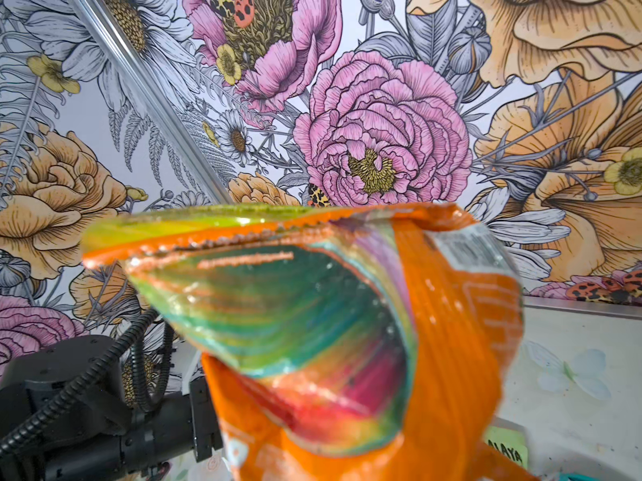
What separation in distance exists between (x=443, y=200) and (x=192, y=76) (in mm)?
581

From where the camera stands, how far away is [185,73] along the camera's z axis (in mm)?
620

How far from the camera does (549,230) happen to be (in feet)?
1.45

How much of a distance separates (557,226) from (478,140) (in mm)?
196

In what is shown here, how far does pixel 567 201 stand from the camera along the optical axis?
1.324 ft

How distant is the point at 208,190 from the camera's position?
0.81 metres

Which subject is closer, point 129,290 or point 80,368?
point 80,368

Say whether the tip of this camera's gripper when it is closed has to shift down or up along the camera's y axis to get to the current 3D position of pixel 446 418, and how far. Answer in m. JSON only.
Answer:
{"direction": "up", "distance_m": 0.017}

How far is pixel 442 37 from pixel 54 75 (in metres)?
0.70

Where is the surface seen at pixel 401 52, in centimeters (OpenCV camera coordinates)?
(11.9, -25.5, 40.0)

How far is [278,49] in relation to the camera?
489 mm

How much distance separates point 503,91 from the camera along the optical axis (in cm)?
36.6

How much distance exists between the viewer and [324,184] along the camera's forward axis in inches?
24.56

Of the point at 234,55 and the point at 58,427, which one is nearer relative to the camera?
the point at 58,427

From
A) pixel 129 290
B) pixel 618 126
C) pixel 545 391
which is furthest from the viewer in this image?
pixel 129 290

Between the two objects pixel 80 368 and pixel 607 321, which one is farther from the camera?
pixel 607 321

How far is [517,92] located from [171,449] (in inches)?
18.96

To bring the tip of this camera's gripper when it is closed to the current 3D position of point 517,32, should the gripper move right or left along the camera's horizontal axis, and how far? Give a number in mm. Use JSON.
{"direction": "right", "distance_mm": 235}

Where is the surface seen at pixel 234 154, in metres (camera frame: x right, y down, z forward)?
(-0.217, -0.201, 0.706)

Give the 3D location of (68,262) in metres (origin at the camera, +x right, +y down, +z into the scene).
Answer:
(-0.505, 0.042, 0.568)

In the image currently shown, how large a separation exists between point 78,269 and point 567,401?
916 mm

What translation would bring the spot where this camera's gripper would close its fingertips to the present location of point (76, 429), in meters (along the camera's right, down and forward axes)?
(-0.190, 0.080, 0.117)

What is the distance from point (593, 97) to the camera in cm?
32.4

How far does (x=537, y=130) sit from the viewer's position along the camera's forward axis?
1.217ft

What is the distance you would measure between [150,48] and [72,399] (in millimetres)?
678

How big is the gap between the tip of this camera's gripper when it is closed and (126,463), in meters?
0.25

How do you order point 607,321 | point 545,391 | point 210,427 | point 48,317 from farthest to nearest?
point 48,317 → point 607,321 → point 545,391 → point 210,427
